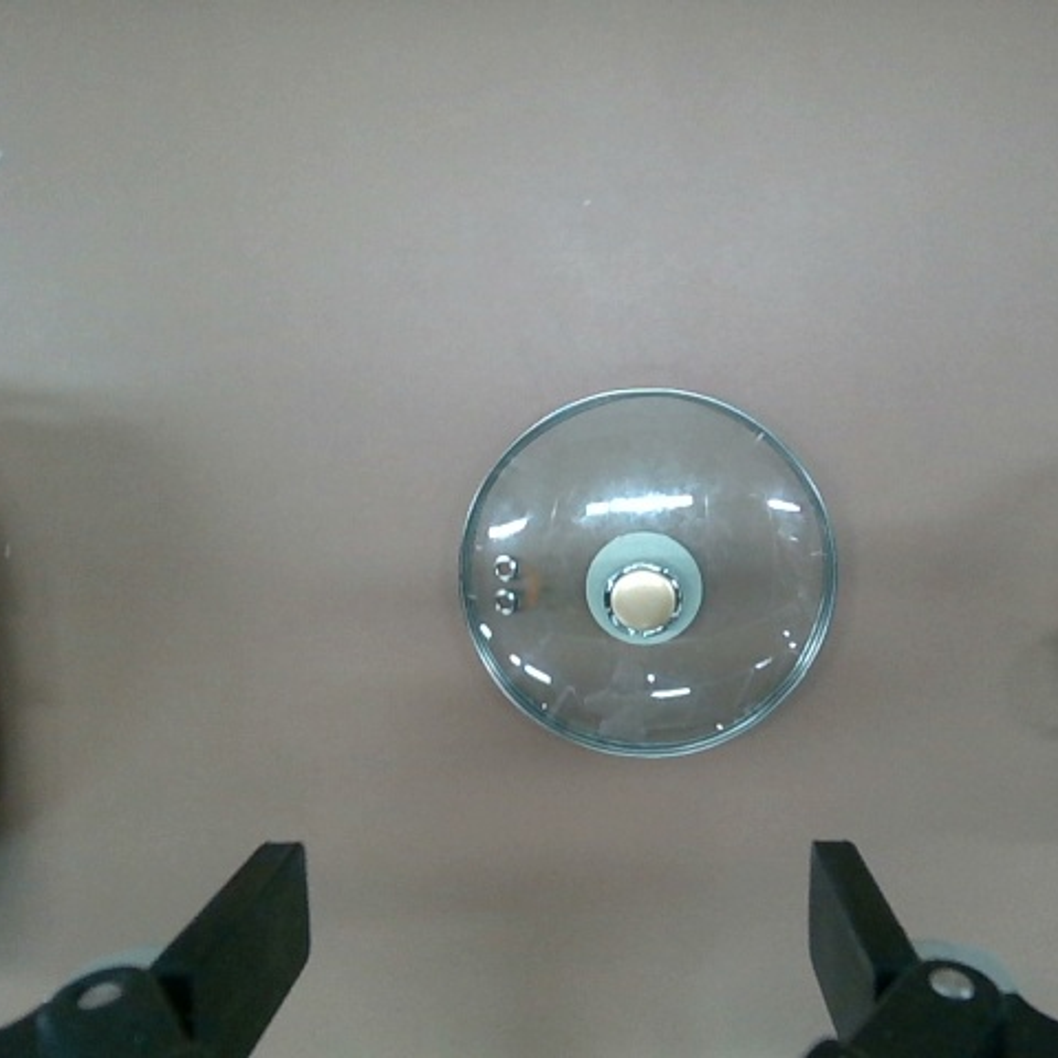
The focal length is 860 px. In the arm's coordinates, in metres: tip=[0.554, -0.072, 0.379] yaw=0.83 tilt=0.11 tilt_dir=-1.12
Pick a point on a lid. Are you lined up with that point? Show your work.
Lid: at (649, 538)
Going straight down, the gripper lands at: (623, 521)
Error right in the picture ≈ 0.015 m
Error up in the picture ≈ -0.009 m
Picture right, in the arm's axes = (cos(yaw), sin(yaw)) = (cos(0.83), sin(0.83)) = (0.675, 0.738)
Picture up, in the arm's axes = (-sin(yaw), cos(yaw)) = (-0.738, 0.675)
Move = error right · picture right + error up · picture up = 0.015 · (0.675, 0.738) + (-0.009) · (-0.738, 0.675) = (0.017, 0.005) m
New position = tip + move = (0.554, -0.072) + (0.017, 0.005) = (0.571, -0.067) m
Distance to move = √(0.017² + 0.005²) = 0.018 m
Lined up (within 0.02 m)? 0.018 < 0.02, so yes
